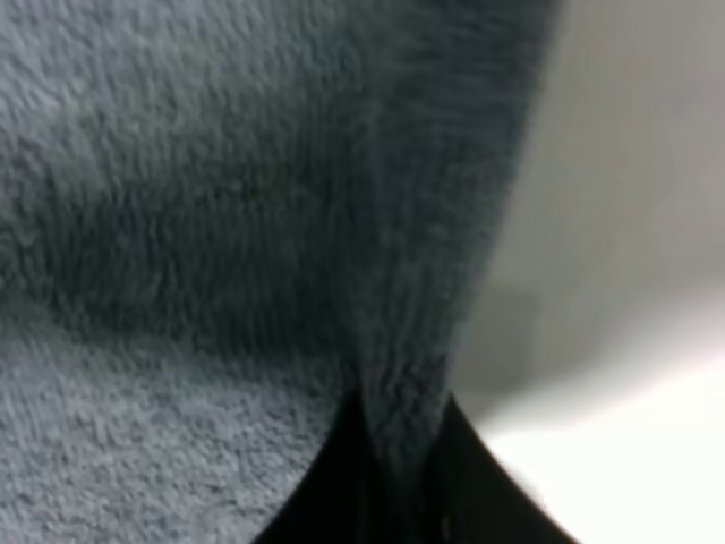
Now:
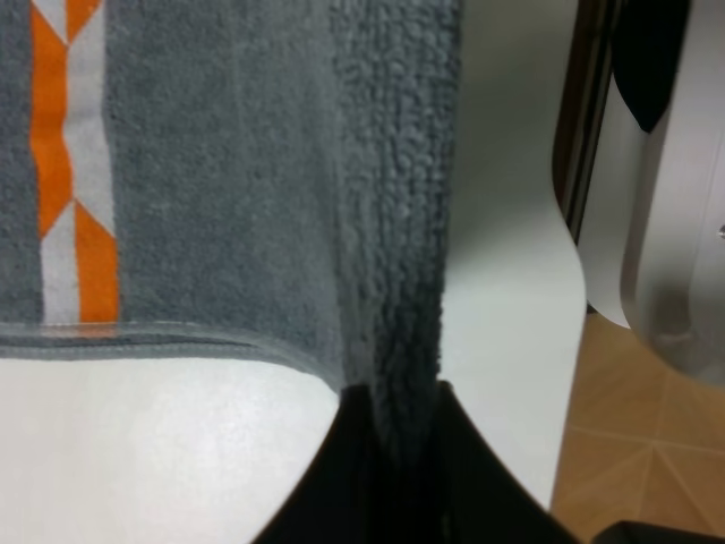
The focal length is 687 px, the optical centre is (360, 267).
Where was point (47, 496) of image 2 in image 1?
out of view
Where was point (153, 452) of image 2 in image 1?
out of view
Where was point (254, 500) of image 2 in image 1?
out of view
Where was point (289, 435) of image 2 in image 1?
out of view
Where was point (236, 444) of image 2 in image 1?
out of view
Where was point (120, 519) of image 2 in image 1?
out of view
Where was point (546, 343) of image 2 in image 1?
out of view
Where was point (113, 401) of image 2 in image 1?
out of view
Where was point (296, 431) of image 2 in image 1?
out of view
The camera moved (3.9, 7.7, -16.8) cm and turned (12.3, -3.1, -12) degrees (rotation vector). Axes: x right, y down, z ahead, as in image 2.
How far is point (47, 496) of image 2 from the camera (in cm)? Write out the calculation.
In image 1: out of view, so can't triangulate
Depth by eye ≈ 28.2 cm
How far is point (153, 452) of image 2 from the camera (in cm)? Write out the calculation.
In image 1: out of view, so can't triangulate
Depth by eye ≈ 27.4 cm
